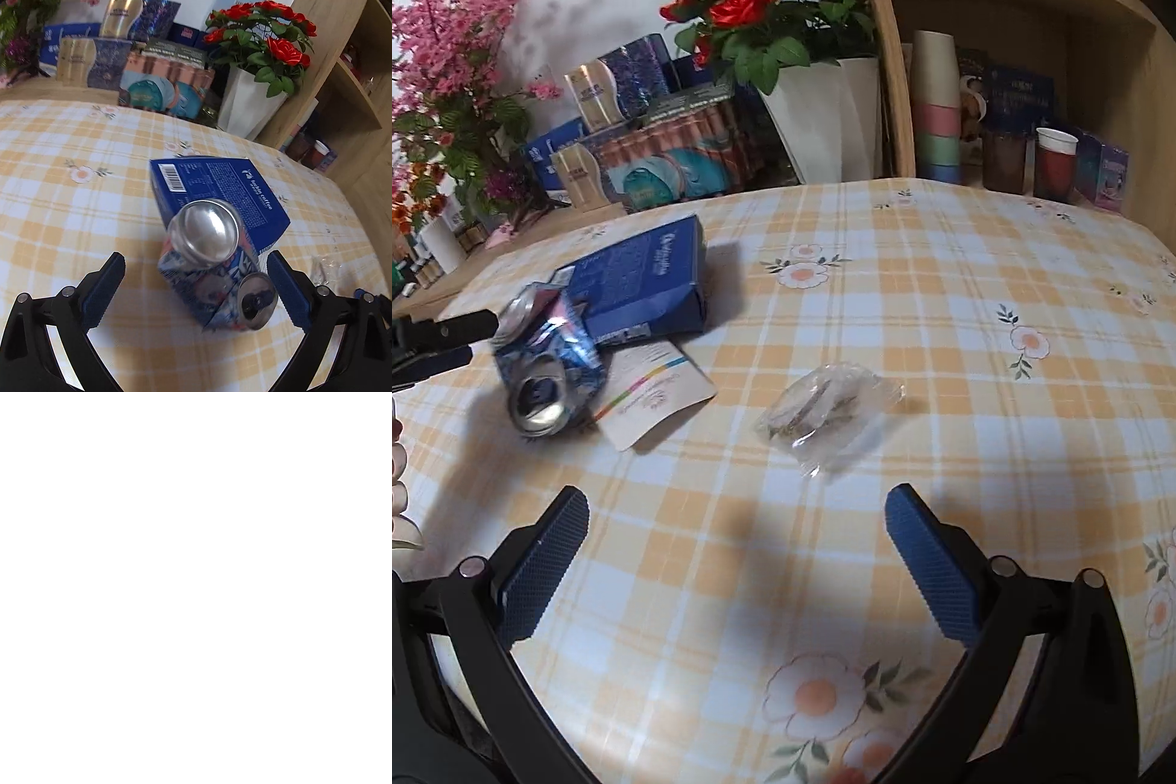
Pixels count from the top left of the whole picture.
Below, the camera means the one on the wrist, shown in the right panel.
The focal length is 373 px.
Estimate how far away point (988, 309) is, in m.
0.209
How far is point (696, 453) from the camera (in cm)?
19.4
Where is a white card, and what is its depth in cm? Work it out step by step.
Location: (656, 393)
Endpoints: (593, 419), (689, 359)
Apparent size = √((689 - 593)² + (419 - 359)²) = 113 px
Physical size ≈ 7.0 cm
Distance = focal length × physical size / apparent size = 373 × 7.0 / 113 = 23.1 cm
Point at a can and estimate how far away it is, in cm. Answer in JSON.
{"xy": [551, 374], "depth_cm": 20.8}
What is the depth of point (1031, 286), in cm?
21.4
